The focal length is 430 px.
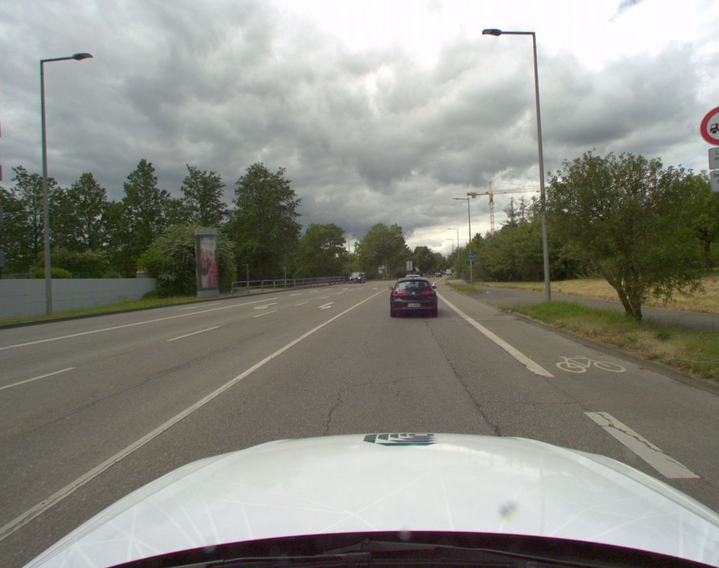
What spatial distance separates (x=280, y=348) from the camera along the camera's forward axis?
937cm

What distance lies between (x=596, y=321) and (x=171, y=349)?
9538 mm

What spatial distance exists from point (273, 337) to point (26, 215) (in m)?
62.0

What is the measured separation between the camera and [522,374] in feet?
20.8

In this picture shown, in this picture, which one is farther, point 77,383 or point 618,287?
point 618,287

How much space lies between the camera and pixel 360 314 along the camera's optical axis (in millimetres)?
16970

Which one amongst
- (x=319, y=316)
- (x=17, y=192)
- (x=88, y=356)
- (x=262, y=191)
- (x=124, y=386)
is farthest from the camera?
(x=17, y=192)

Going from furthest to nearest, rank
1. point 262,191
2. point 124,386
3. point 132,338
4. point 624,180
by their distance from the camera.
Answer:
point 262,191
point 132,338
point 624,180
point 124,386

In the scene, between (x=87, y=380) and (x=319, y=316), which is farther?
(x=319, y=316)

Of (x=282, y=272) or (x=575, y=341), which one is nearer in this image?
(x=575, y=341)

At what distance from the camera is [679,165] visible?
760cm

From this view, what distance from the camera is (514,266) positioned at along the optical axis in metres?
42.4

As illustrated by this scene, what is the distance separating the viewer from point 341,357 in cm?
824

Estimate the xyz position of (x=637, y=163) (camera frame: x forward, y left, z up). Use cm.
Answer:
(752, -517, 221)

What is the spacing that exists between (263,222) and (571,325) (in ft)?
147

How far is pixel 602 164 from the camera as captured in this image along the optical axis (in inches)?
301

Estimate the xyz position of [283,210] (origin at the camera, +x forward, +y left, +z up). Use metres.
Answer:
(57.30, 9.71, 9.60)

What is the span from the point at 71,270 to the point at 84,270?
2.75 feet

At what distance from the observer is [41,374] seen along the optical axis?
7.58 m

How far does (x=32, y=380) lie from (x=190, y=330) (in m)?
5.99

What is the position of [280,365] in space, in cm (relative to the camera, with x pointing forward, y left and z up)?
(756, 132, -137)

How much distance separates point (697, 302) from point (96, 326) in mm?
19593

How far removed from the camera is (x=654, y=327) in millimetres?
8407
